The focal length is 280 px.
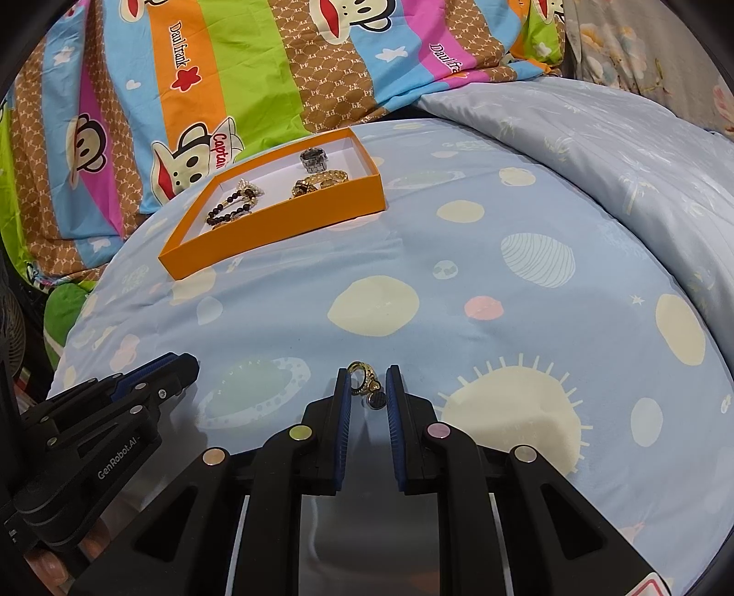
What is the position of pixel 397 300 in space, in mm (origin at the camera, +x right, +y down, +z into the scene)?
(15, -4, 152)

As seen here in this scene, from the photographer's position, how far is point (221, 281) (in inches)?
7.99

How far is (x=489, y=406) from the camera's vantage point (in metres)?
0.106

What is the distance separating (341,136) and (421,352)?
33.4 centimetres

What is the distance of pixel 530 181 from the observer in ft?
0.684

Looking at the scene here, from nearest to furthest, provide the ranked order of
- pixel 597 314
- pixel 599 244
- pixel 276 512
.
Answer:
pixel 276 512, pixel 597 314, pixel 599 244

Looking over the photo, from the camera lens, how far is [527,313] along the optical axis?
0.423 feet

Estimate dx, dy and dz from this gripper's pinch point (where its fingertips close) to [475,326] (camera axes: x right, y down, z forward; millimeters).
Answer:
(51, -28, 3)

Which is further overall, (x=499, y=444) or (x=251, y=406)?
(x=251, y=406)

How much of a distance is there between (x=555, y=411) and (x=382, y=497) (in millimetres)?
79

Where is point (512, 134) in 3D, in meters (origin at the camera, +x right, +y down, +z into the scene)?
(0.160, -0.194, 0.244)

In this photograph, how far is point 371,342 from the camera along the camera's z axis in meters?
0.140

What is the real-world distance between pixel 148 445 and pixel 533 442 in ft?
0.495

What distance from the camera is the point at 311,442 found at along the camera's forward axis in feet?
0.242

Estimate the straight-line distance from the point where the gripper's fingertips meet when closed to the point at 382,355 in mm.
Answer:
16

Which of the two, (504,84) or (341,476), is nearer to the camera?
(341,476)

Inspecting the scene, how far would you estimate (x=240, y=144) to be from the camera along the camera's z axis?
1.459 ft

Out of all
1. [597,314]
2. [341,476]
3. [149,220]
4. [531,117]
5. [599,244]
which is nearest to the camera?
[341,476]

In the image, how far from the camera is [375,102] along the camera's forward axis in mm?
414

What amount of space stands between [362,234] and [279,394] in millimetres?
123

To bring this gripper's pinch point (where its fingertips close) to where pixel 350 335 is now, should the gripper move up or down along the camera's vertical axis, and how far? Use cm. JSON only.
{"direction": "up", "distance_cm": 2.3}

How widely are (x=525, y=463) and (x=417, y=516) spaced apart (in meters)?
0.050

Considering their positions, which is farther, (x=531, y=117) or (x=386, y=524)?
(x=531, y=117)

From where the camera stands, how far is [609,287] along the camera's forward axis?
12.3 cm

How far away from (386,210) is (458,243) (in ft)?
0.230

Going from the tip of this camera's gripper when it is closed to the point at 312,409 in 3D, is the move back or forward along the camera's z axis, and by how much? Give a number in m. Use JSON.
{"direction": "back", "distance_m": 0.038}

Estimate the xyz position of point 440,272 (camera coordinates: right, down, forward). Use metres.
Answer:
(0.041, -0.021, 0.159)
